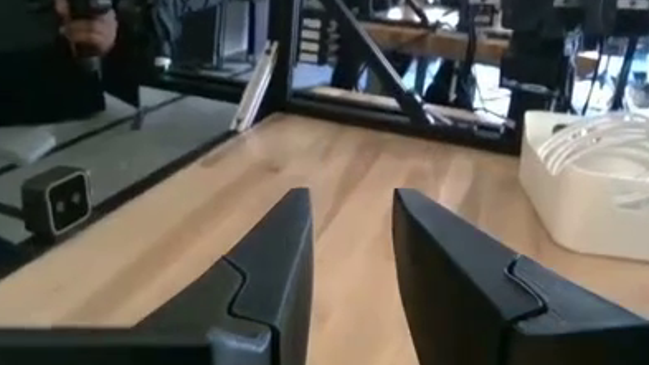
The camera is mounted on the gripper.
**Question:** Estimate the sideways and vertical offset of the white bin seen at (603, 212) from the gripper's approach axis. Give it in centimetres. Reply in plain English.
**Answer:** The sideways and vertical offset from the gripper's axis to the white bin seen at (603, 212) is 24.5 centimetres right and 18.0 centimetres down.

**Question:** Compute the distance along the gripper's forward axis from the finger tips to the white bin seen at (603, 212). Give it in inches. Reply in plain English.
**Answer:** The fingertips would draw level with the white bin seen at (603, 212) after a forward move of 12.5 inches.

